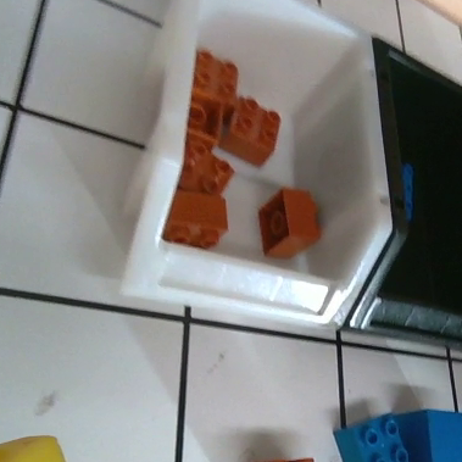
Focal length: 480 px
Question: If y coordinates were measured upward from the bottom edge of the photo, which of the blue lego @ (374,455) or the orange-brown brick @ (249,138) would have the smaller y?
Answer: the blue lego

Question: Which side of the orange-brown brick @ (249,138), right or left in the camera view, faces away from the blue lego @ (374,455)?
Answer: left

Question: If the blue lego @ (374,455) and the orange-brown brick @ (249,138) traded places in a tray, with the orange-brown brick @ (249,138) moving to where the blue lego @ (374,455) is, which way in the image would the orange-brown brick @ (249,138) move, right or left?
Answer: right

